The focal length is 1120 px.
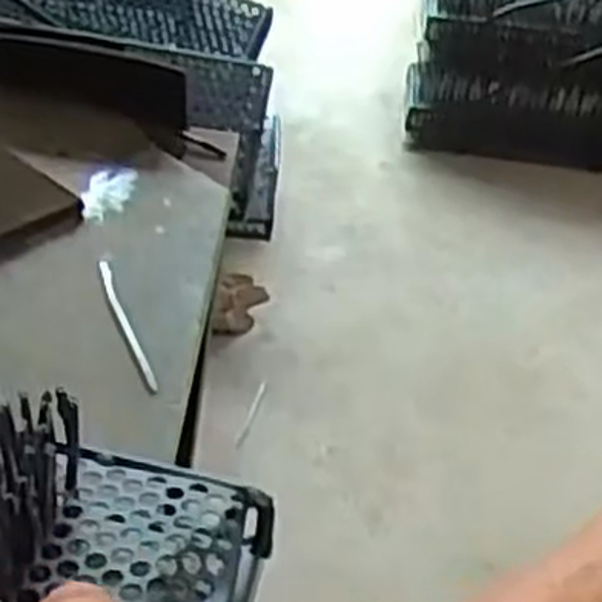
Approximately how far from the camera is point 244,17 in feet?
3.736

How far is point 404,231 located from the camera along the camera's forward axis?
1.550 m

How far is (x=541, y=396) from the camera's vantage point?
135.4cm

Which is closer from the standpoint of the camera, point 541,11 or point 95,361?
point 95,361

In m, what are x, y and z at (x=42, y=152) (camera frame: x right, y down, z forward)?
(-0.174, -0.099, 0.736)

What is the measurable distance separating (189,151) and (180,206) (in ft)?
0.198

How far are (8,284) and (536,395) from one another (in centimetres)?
85.2

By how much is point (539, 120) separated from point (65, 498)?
4.317 ft

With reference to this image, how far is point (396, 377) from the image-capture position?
1.336 metres

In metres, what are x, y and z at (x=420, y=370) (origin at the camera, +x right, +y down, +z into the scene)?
(0.139, 0.082, 1.349)

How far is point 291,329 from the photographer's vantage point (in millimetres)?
1371

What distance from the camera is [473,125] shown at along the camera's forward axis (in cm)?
165.5

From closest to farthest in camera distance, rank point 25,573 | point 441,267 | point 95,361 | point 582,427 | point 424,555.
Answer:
point 25,573, point 95,361, point 424,555, point 582,427, point 441,267

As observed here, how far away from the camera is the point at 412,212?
1.592m

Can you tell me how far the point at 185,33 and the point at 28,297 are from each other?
61.9 centimetres

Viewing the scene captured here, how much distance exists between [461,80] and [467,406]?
1.793 ft

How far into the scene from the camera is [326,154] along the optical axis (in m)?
1.678

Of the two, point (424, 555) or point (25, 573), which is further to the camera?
point (424, 555)

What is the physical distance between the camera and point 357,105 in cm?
179.9

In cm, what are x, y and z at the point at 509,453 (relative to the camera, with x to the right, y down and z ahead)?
(22.8, 16.7, 127.5)

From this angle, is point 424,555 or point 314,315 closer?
point 424,555

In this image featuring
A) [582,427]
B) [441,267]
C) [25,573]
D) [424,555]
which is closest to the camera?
[25,573]

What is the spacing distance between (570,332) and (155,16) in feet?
2.130
